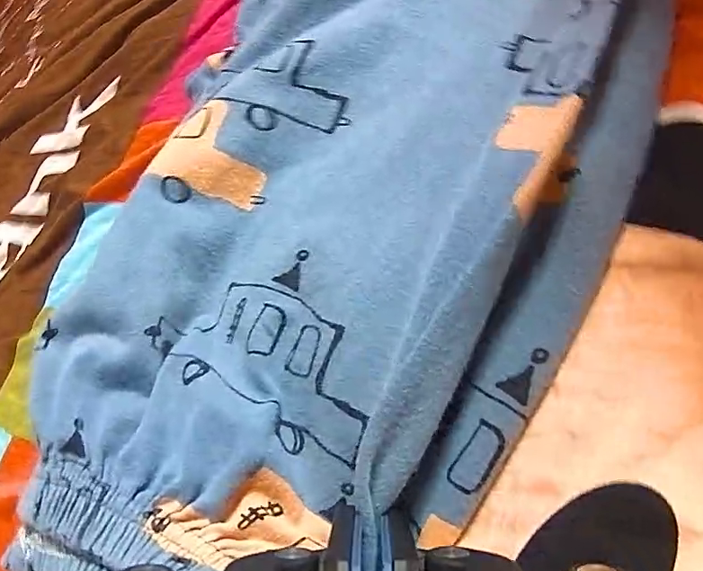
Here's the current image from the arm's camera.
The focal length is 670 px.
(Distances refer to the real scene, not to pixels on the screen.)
What distance is there between pixel (x=102, y=551) and pixel (x=105, y=191)?
21.4 cm
What distance is there between pixel (x=600, y=111) and pixel (x=668, y=432)?
8.9 cm
What distance is there between pixel (x=401, y=365) and pixel (x=253, y=244)?
7.1 cm
Does pixel (x=600, y=111) fall at a range of less than 8.5 cm from the camera?
No
Are the camera and pixel (x=253, y=244) less than 10 cm apart?
No
Check whether pixel (x=516, y=53) lies at a greater depth than pixel (x=102, y=551).
Yes
I'd like to know which is nearer the camera: pixel (x=105, y=191) or pixel (x=401, y=365).
Pixel (x=401, y=365)
depth from camera for pixel (x=668, y=432)
13.1 cm
